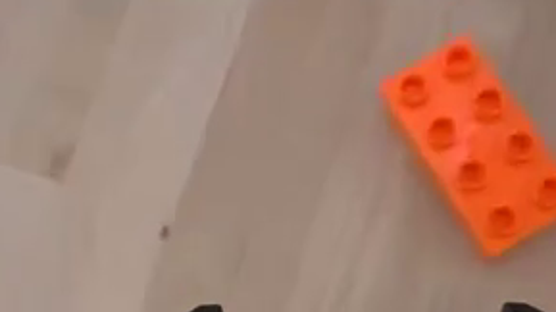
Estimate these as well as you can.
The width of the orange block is 3.2 centimeters.
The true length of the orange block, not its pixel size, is 6.2 centimeters.
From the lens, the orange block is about 18.7 centimeters away.
